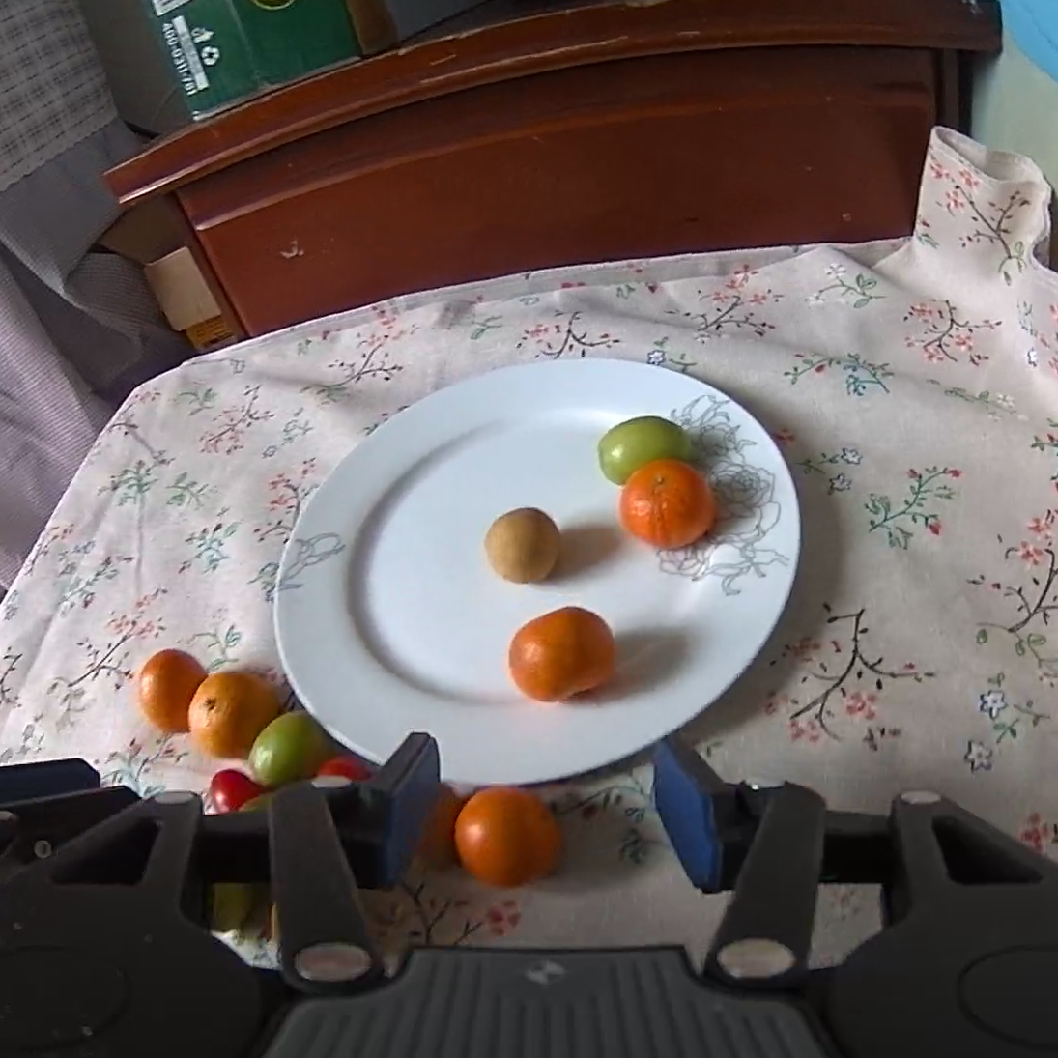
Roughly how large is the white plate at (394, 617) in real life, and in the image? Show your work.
Real span ≈ 20.1 cm
Edges: (289, 675), (787, 468)
Apparent span = √((787 − 289)² + (675 − 468)²) = 539 px
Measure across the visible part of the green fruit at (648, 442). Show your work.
Real span ≈ 3.4 cm
Edges: (600, 461), (683, 430)
Apparent span = √((683 − 600)² + (461 − 430)²) = 89 px
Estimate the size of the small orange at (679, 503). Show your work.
Real span ≈ 3.4 cm
Edges: (619, 503), (715, 503)
Apparent span = 715 − 619 = 96 px
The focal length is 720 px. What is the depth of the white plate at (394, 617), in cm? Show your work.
Depth = focal length × real span / apparent span = 720 × 20.1 / 539 = 26.8 cm
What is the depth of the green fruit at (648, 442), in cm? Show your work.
Depth = focal length × real span / apparent span = 720 × 3.4 / 89 = 27.5 cm
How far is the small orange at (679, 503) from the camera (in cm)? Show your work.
Depth = focal length × real span / apparent span = 720 × 3.4 / 96 = 25.5 cm
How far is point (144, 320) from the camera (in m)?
0.549
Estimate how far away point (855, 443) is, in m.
0.277
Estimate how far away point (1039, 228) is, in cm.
21.9
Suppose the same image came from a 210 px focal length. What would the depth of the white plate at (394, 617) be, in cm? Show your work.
Depth = focal length × real span / apparent span = 210 × 20.1 / 539 = 7.8 cm
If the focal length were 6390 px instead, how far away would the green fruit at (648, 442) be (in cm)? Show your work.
Depth = focal length × real span / apparent span = 6390 × 3.4 / 89 = 244.1 cm
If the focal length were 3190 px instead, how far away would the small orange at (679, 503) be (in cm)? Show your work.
Depth = focal length × real span / apparent span = 3190 × 3.4 / 96 = 113.0 cm
